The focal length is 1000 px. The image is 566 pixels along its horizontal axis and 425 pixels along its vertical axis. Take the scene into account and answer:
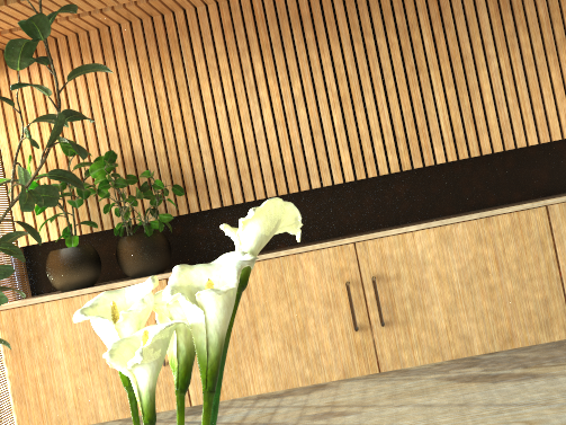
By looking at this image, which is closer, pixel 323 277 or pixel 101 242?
pixel 323 277

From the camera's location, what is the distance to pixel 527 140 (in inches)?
271

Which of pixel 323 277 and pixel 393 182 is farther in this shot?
pixel 393 182

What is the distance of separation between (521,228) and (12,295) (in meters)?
3.48

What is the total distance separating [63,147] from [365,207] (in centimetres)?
216

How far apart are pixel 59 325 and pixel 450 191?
2.85 m

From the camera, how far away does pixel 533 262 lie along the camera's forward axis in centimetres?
623

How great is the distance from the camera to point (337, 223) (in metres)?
7.17

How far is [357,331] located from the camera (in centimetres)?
635

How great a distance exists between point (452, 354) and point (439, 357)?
0.09 m

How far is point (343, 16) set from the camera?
22.8 ft

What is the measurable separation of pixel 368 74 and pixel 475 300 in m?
1.75

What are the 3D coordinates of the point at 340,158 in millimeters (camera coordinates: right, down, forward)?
(412, -388, 7158)

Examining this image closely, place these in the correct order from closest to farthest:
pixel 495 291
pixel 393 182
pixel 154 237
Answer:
pixel 495 291
pixel 154 237
pixel 393 182

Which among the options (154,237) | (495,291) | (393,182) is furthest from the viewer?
(393,182)

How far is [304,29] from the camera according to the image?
6976 mm

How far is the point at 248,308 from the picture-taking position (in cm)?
642

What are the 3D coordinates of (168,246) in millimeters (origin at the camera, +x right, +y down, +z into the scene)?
(-775, 227, 6753)

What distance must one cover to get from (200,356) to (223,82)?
6005 mm

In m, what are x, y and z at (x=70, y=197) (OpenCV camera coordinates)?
(-1.53, -0.11, 7.16)

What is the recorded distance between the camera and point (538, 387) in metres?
2.45

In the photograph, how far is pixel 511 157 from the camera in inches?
277

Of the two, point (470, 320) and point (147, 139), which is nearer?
point (470, 320)
